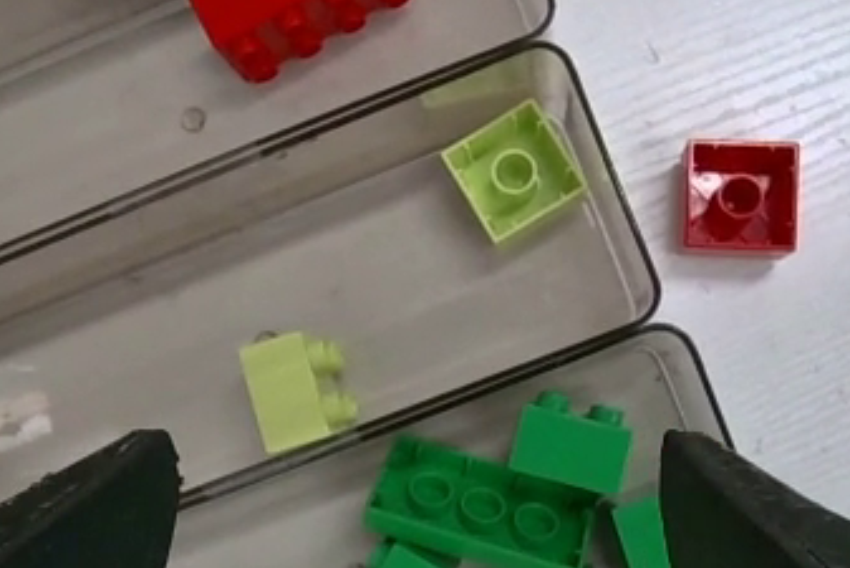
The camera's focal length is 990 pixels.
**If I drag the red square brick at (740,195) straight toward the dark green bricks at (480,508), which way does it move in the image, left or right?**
left

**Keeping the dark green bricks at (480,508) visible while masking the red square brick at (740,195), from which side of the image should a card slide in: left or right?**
right

